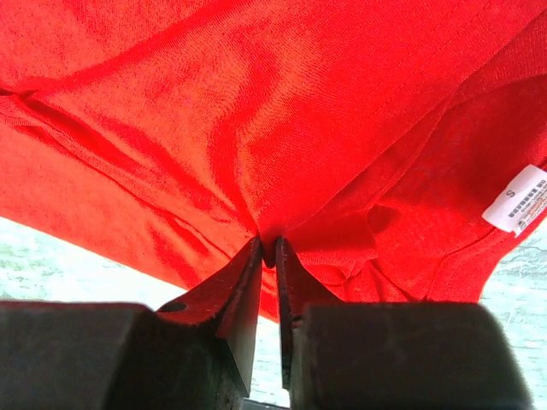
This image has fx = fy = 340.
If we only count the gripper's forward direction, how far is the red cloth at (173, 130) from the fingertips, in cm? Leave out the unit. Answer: 3.8
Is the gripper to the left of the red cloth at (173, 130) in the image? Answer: No
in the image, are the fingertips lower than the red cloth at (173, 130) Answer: Yes
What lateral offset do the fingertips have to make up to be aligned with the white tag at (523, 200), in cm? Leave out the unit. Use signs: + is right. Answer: 9.8
